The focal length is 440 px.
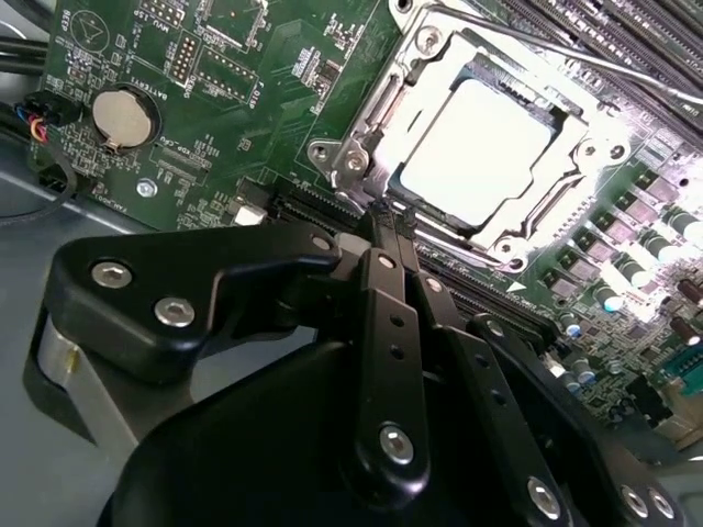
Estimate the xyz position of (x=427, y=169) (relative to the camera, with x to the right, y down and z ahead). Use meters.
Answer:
(0.028, -0.033, 0.156)

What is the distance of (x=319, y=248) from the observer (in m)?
0.110

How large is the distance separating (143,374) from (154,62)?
0.395ft

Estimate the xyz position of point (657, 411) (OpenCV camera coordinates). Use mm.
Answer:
(144, 70, 202)

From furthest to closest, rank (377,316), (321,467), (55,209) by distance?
(55,209)
(377,316)
(321,467)

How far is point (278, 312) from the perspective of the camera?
106 millimetres

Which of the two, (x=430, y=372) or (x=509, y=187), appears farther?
(x=509, y=187)

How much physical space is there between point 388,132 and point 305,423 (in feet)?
0.360

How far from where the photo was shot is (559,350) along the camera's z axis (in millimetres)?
190

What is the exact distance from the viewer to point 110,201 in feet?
0.567

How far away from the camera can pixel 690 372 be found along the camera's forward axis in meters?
0.204

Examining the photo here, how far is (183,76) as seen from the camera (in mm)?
148

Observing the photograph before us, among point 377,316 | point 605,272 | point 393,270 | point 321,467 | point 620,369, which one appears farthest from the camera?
point 620,369

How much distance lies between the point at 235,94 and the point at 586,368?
0.642 ft

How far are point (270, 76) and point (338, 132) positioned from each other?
30 mm

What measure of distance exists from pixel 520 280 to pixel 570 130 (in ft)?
0.219

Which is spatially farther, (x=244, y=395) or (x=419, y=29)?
(x=419, y=29)

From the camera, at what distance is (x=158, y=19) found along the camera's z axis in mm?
140

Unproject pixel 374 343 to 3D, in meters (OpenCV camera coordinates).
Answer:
(0.005, 0.015, 0.082)

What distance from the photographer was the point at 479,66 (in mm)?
141

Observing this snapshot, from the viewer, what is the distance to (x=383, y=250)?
0.123 m

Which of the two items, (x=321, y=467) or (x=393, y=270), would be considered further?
(x=393, y=270)
